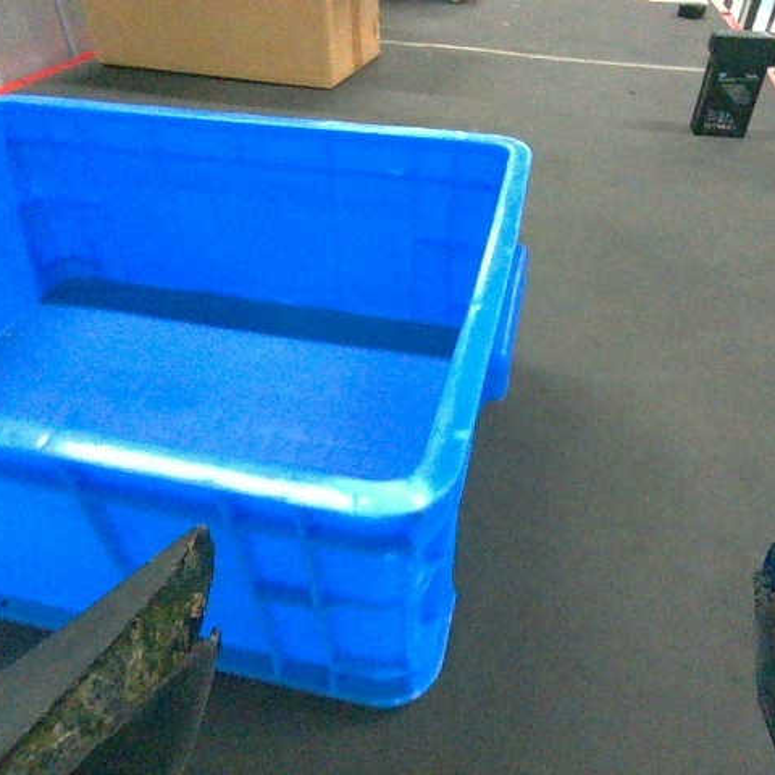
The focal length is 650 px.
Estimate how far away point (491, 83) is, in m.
1.136
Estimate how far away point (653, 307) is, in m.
0.612
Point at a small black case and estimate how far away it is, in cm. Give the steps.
Pixel: (735, 89)
Endpoints: (703, 77), (761, 90)
Apparent size = sqrt((761 - 703)^2 + (90 - 77)^2) = 59 px
Actual size ≈ 8.6 cm
Distance = focal length * actual size / apparent size = 650 * 8.6 / 59 = 94.7 cm
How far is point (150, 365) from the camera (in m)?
0.512
